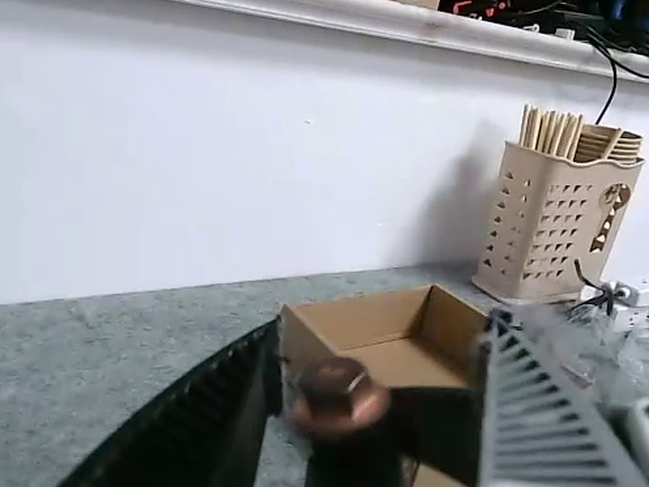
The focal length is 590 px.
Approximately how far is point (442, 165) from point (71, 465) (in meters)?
0.451

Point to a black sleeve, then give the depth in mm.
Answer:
(354,483), 112 mm

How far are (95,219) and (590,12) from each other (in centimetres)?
63.9

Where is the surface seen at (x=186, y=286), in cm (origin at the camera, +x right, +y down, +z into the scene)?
(-12.1, 3.8, 51.5)

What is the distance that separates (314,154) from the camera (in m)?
0.536

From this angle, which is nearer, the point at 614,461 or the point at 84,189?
the point at 614,461

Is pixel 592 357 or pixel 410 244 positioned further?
pixel 410 244

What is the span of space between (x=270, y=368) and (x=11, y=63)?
0.362m

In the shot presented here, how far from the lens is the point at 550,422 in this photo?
9.5cm

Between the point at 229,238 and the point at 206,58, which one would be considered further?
the point at 229,238

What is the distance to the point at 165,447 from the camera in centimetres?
8.8

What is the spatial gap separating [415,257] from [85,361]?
0.374 metres

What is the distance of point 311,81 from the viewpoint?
50.7 centimetres

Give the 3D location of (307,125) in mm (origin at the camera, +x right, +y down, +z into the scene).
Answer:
(-15, -104, 522)

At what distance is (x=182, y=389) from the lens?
0.342ft

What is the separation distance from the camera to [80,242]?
17.90 inches

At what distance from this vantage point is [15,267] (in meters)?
0.436

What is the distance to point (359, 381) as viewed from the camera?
124 millimetres

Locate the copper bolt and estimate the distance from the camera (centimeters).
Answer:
[334,396], 11.6 centimeters
